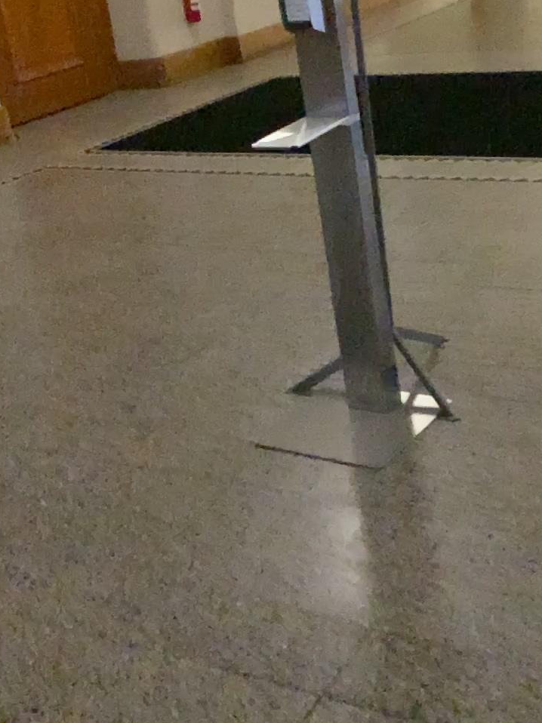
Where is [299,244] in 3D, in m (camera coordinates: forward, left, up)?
(4.68, -0.11, 0.45)

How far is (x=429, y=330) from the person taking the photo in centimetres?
371

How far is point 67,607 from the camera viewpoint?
2644mm

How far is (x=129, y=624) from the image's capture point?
2551 millimetres

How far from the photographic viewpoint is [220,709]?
227 centimetres

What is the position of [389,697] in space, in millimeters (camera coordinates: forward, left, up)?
(2216, -216, -601)

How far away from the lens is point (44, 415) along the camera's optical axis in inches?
141

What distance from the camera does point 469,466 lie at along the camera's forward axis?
115 inches

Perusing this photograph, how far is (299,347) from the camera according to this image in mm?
3755

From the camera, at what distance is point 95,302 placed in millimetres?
4399

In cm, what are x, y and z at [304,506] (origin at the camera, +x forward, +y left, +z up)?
(288, -8, -34)

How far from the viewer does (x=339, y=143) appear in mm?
3013
